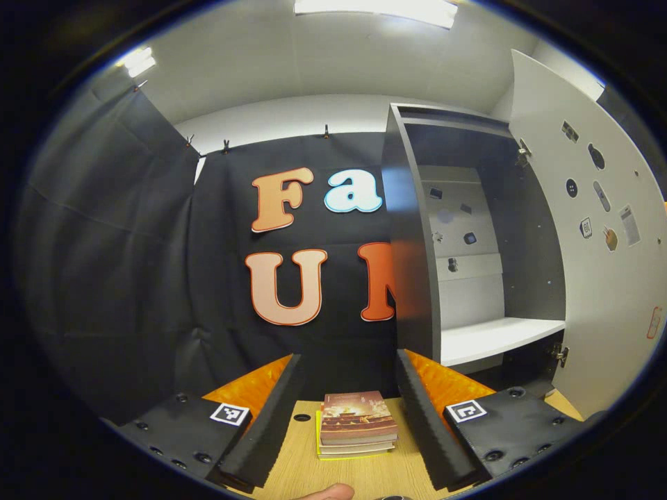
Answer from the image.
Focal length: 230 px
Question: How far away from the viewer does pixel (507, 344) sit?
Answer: 27.5 centimeters

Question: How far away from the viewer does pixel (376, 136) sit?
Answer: 94.3 centimeters

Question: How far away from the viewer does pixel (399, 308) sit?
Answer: 57.1 centimeters

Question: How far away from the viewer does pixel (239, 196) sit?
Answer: 89.5 centimeters

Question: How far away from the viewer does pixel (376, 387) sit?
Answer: 64.6 centimeters

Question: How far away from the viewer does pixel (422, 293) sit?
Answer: 37.2 centimeters

